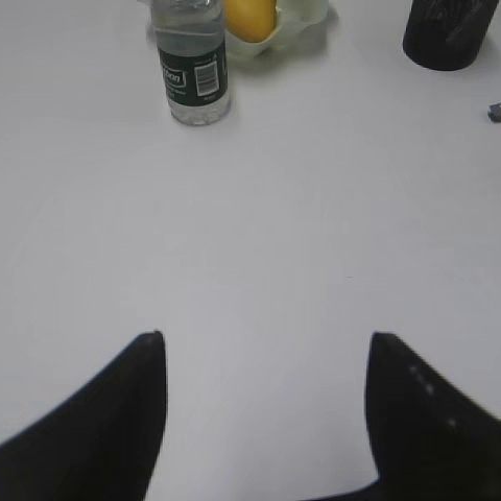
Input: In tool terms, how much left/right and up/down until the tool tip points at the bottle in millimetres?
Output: left: 56 mm, up: 80 mm
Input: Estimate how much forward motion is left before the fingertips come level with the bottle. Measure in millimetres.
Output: about 323 mm
